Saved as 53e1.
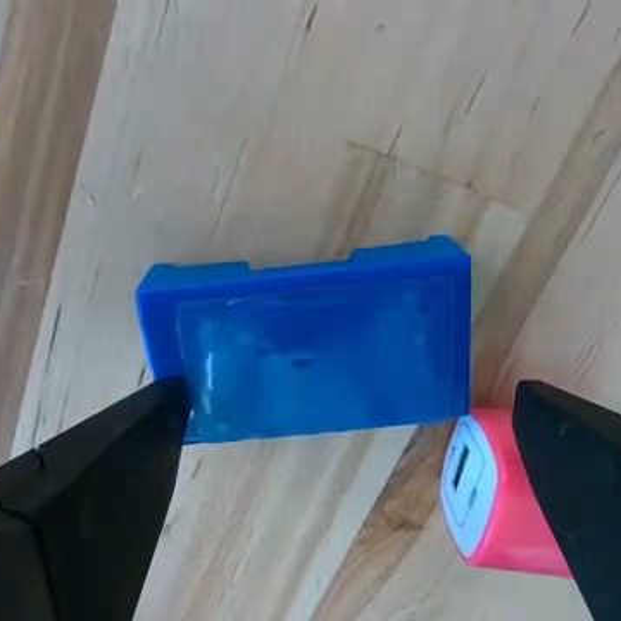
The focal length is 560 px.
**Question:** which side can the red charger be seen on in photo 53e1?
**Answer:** right

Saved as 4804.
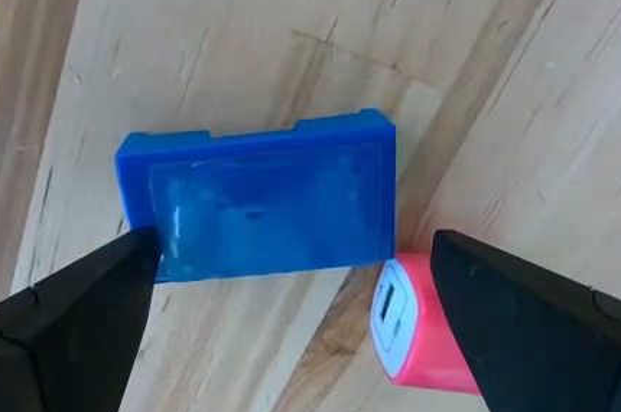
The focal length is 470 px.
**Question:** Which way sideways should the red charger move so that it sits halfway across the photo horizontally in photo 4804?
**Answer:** left

